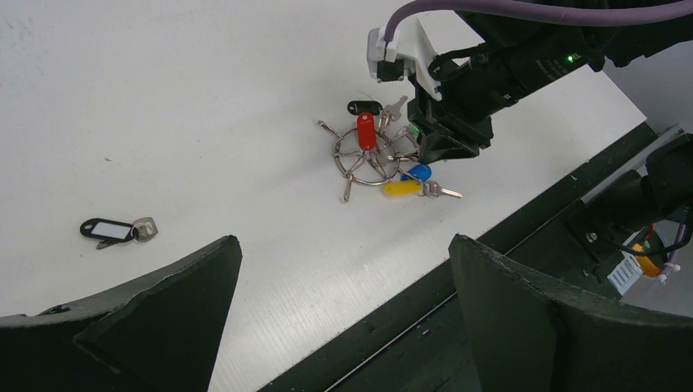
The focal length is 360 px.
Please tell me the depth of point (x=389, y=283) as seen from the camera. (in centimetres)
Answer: approximately 38.7 centimetres
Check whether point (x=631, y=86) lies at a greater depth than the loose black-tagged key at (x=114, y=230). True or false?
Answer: true
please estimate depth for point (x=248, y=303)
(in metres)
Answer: approximately 0.341 metres
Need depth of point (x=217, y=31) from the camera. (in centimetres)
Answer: approximately 47.0 centimetres
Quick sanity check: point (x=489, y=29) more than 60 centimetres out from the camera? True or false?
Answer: false
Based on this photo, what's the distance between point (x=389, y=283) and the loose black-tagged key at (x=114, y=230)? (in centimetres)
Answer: approximately 27.8 centimetres
